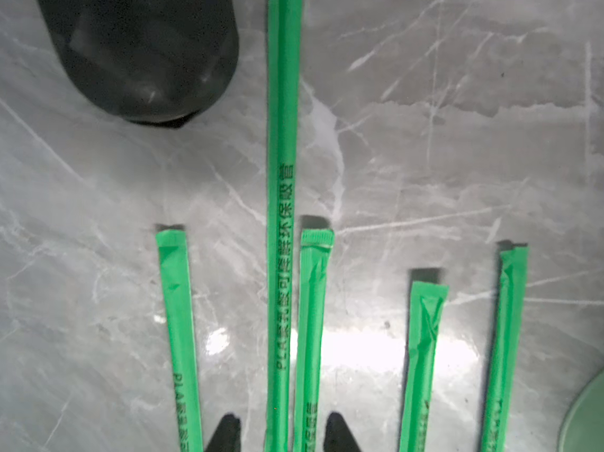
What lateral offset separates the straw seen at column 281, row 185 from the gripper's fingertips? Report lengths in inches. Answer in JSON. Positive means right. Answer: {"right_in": -0.1}
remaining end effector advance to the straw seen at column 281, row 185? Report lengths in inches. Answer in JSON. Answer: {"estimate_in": 3.1}
